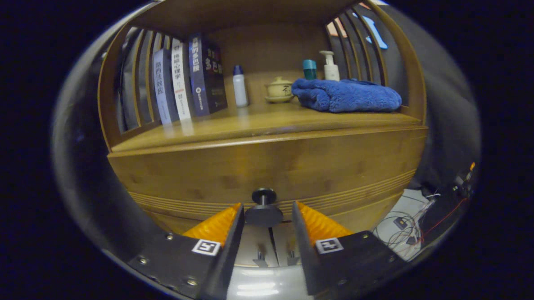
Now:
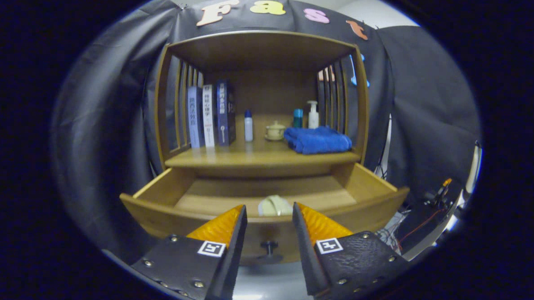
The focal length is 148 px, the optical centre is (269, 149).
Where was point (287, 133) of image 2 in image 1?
[298, 86]
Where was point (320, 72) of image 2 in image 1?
[329, 24]
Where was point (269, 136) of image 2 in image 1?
[271, 96]
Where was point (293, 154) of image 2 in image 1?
[312, 114]
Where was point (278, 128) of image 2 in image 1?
[282, 84]
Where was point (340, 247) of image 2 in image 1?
on the gripper
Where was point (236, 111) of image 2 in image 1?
[224, 73]
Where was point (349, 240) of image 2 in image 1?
on the gripper
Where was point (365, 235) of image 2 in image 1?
on the gripper
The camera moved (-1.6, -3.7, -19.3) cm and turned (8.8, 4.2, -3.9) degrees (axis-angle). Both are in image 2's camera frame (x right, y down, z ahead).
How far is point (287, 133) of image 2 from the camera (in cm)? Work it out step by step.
Same point in image 1: (298, 86)
Lens distortion: too large to triangulate
Estimated depth ~ 50.5 cm
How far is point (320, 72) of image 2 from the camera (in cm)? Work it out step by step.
Same point in image 1: (329, 24)
Lens distortion: too large to triangulate
Estimated depth ~ 57.7 cm
